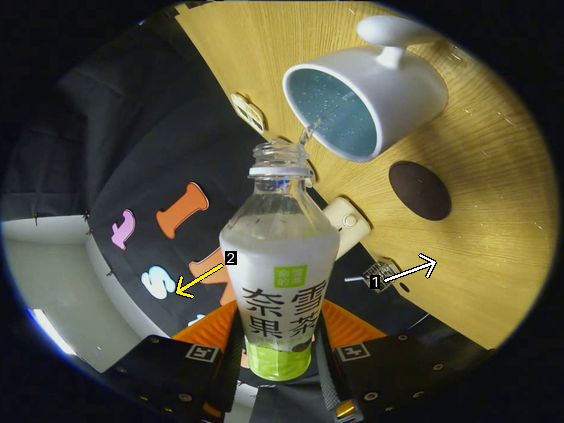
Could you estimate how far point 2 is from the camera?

76.5 cm

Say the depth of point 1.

23.3 cm

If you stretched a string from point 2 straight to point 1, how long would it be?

99.9 cm

